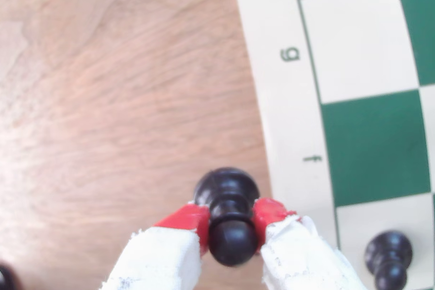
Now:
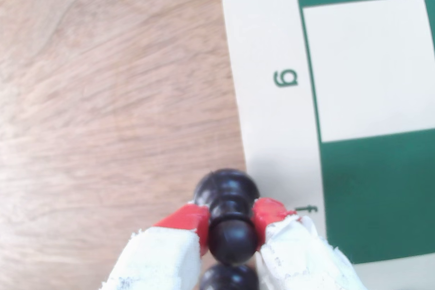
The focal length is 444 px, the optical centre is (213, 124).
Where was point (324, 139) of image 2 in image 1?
[323, 101]
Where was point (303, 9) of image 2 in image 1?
[300, 0]
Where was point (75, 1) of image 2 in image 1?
[115, 0]
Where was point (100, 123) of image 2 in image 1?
[141, 98]
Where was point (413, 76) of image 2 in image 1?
[391, 48]
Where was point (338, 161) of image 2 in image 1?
[335, 118]
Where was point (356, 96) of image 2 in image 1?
[346, 66]
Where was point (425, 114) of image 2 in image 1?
[403, 78]
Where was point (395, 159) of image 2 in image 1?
[381, 115]
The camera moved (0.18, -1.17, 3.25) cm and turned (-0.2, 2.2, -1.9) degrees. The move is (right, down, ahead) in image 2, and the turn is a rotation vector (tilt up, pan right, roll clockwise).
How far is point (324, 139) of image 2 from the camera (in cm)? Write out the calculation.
Match in image 1: (323, 101)
Lens distortion: small
With the camera's turn undone = (323, 101) rotated by (0.2, -2.2, 1.9) degrees = (306, 103)
Disparity in y = 103 − 139 = -36 px
Pixels from centre = 103 − 124 = -21 px
Depth = (focal length × move down − pixels from centre × move ahead) ÷ disparity = (444 × (-1.17) − (-21) × 3.25) ÷ (-36) = (-519.48 − (-68.25)) ÷ (-36) = -451.23 ÷ (-36) = 12.5 cm
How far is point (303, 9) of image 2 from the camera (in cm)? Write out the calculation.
Match in image 1: (300, 0)
Lens distortion: too large to triangulate
Depth by eye ≈ 11.9 cm
